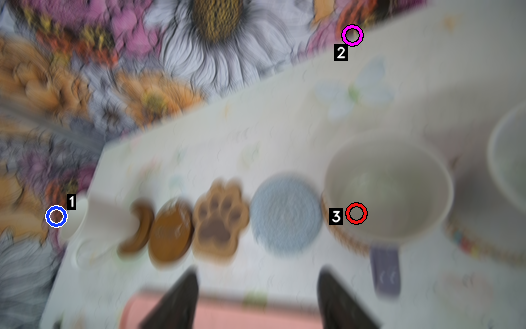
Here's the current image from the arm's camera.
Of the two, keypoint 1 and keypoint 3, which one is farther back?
I think keypoint 1.

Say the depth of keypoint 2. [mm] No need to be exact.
Close to 351mm.

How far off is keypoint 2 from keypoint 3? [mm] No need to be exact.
Just about 325mm.

